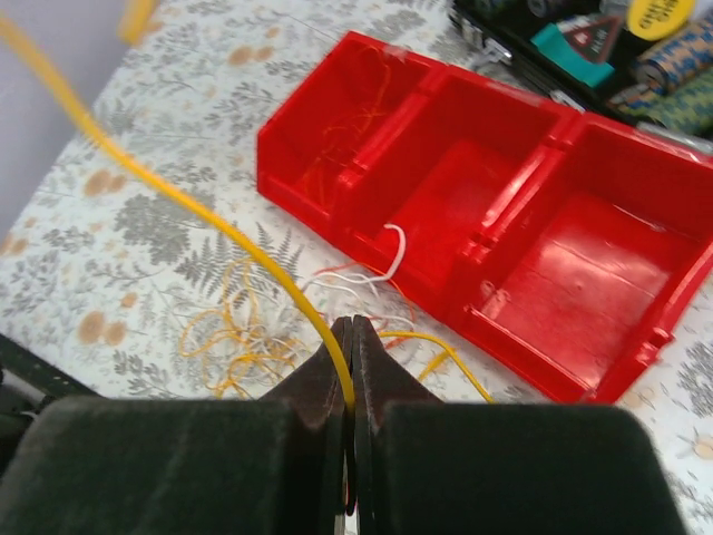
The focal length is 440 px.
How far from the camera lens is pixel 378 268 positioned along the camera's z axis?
0.36 metres

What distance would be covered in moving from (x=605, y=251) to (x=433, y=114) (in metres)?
0.18

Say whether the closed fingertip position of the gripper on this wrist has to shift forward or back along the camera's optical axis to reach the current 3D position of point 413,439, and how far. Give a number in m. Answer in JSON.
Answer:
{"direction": "back", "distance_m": 0.117}

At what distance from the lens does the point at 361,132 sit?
46.9cm

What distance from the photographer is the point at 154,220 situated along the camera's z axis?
53.2 centimetres

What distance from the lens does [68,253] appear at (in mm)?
563

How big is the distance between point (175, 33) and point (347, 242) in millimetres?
544

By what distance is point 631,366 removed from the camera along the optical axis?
0.25m

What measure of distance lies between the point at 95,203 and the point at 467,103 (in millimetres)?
497

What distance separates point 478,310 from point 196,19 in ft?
2.12

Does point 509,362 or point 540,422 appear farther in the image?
point 509,362

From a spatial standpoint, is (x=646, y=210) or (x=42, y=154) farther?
(x=42, y=154)

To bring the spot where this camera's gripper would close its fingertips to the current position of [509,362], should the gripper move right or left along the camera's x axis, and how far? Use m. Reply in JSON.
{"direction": "right", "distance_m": 0.109}

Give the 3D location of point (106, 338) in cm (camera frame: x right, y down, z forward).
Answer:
(-27.9, 7.3, 48.4)

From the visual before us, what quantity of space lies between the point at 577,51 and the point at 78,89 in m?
0.74

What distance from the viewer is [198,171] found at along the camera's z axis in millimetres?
540

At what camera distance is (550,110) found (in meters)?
0.32

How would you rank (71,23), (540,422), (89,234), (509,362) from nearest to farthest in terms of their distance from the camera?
(540,422)
(509,362)
(89,234)
(71,23)

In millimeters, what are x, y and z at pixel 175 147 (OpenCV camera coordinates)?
(-239, -164, 573)

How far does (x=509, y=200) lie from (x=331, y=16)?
1.371ft

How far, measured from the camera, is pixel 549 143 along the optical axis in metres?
0.31

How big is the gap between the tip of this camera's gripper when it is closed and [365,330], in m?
0.02

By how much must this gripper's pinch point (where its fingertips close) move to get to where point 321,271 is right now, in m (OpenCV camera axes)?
(-0.033, -0.020, 0.276)

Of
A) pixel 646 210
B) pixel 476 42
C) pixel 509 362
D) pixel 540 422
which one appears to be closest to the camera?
pixel 540 422

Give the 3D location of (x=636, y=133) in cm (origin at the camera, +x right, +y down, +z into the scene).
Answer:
(18.8, -9.4, 29.1)

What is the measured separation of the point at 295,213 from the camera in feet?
1.38
